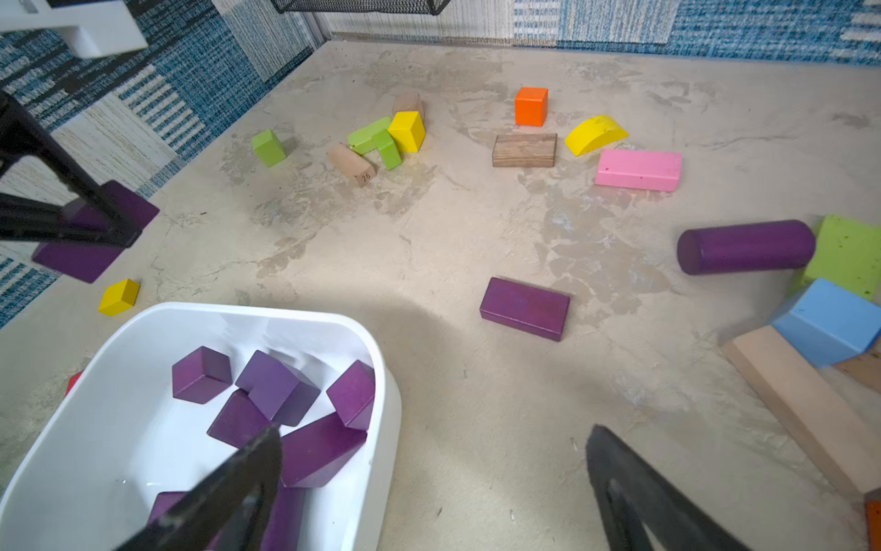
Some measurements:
**How would the gripper need to translate, in its own coordinates, for its tips to touch the lime green block at column 362, row 144, in inches?**
left by 3.7, then up by 2.0, then forward by 13.5

**Distance and direction, both horizontal and vertical, from the gripper's aim to the purple cylinder, in inches?**
right by 8.2, then up by 0.6

**How far laterally do the gripper fingers have to travel to be aligned with the purple bar at column 521, row 306, in inches?**
right by 2.4

**lateral delta fingertips to the small dark purple matte brick at column 353, row 389
Answer in inches.**
left by 2.2

